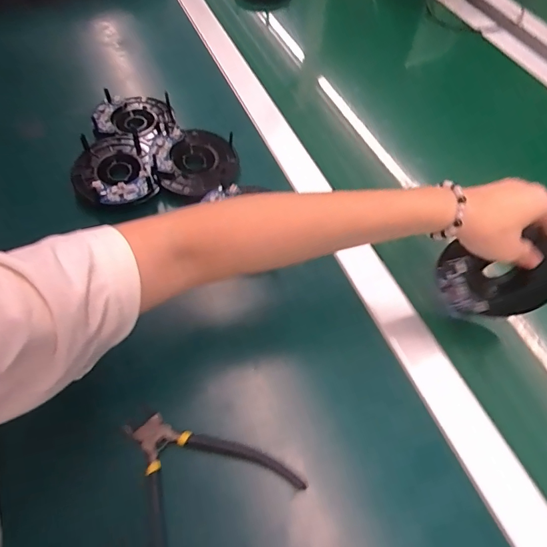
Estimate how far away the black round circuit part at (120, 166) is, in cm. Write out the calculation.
Edges: (71, 184), (158, 184)
Physical size ~ 9.8 cm
Apparent size = 158 - 71 = 87 px
Focal length ~ 420 px
Depth = focal length * physical size / apparent size = 420 * 9.8 / 87 = 47.3 cm
